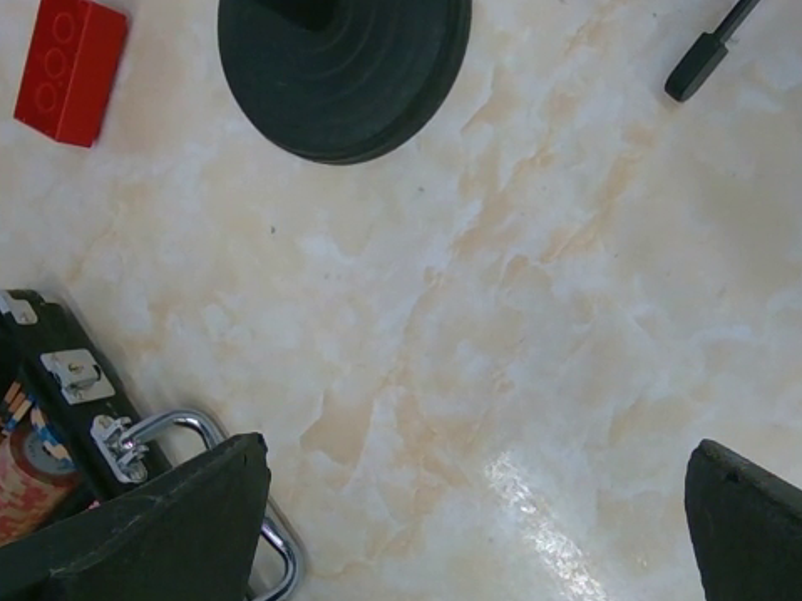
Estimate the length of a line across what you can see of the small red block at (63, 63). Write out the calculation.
True size ≈ 3.9 cm
Opposite edges: (26, 55), (114, 76)
Size in pixels = √((114 − 26)² + (76 − 55)²) = 90 px
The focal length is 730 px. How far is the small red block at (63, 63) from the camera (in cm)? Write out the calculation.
Distance from the camera = focal length × true size / size in pixels = 730 × 3.9 / 90 = 31.6 cm
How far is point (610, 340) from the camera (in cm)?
26.6
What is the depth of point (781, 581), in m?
0.102
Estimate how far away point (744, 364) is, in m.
0.249
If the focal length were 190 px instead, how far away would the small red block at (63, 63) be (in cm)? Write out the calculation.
Distance from the camera = focal length × true size / size in pixels = 190 × 3.9 / 90 = 8.2 cm
